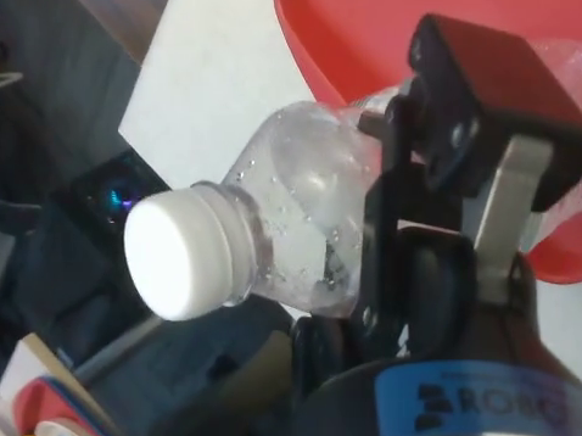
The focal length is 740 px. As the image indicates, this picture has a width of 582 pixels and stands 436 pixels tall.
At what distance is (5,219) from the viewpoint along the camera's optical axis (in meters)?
2.24

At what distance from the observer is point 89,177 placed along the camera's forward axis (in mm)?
1481

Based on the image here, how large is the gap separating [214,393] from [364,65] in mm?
1287

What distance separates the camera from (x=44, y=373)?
1139 millimetres

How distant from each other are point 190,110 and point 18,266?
161.6 centimetres

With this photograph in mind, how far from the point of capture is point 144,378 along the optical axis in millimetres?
2515

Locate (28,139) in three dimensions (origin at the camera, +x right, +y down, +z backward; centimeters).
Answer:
(-78.5, -23.4, -224.2)

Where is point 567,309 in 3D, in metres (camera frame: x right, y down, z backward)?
(0.172, 0.057, -0.460)

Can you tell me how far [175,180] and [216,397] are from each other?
1.08 m

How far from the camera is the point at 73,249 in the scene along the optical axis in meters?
1.42

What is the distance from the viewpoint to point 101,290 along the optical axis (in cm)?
142.9

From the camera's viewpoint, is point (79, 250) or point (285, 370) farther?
point (285, 370)

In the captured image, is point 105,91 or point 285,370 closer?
point 285,370

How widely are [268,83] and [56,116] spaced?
5.612 ft

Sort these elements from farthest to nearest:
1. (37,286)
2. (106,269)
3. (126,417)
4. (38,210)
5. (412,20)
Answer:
1. (126,417)
2. (38,210)
3. (37,286)
4. (106,269)
5. (412,20)

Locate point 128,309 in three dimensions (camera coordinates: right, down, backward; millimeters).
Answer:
(-324, 183, -1468)

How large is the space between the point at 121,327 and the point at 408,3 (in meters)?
1.22

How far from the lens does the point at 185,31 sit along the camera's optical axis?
55.2 centimetres

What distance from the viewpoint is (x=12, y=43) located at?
2065mm

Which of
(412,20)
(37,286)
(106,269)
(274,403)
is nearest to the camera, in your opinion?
(412,20)

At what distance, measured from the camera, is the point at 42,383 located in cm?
112.6

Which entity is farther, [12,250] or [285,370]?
[12,250]

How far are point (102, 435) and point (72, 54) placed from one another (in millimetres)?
1151
